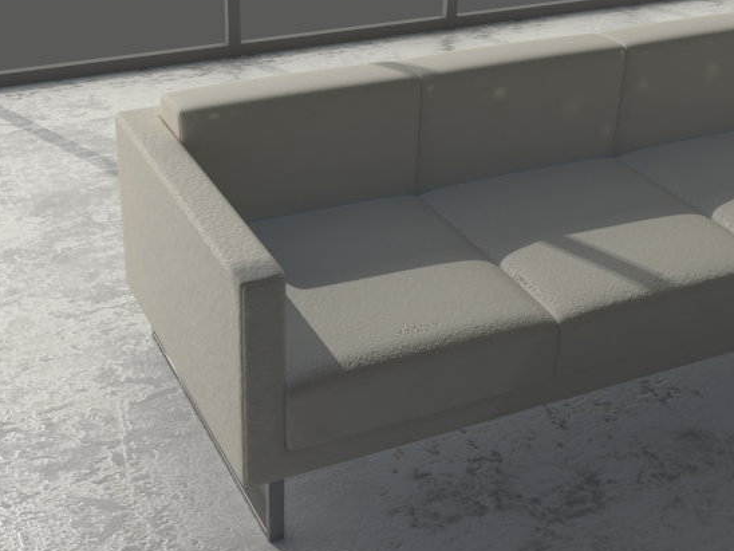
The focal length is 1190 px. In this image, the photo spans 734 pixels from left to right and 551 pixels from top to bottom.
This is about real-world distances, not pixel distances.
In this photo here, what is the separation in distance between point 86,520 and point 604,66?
5.18 feet

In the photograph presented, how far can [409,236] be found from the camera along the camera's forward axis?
2.57 m

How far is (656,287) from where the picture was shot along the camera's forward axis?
2.44m

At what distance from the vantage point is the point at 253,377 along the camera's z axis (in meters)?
2.07

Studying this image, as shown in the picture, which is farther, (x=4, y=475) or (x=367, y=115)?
(x=367, y=115)

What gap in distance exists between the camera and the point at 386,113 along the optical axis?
2.64m

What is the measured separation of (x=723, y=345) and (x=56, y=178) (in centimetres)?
205

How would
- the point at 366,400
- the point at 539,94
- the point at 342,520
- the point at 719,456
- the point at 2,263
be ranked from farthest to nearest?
the point at 2,263
the point at 539,94
the point at 719,456
the point at 342,520
the point at 366,400

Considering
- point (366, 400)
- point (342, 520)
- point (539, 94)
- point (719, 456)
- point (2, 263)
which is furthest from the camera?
point (2, 263)

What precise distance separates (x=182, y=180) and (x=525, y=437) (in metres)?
0.93

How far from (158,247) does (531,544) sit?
95 cm

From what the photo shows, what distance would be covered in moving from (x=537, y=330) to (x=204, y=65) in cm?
254

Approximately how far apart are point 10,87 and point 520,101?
220cm

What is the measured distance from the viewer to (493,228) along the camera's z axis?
263 centimetres

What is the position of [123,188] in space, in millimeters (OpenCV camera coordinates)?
(-540, -194, 2629)

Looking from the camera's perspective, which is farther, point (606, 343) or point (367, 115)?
point (367, 115)

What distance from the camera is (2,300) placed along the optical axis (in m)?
3.01

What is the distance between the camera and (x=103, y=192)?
354 cm

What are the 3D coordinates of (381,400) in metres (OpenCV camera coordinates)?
(0.03, 0.23, 2.21)

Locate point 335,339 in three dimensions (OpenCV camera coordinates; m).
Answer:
(-0.06, 0.12, 2.22)

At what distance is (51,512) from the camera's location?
2350mm

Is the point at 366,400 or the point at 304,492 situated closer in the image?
the point at 366,400

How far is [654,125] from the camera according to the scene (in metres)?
3.02
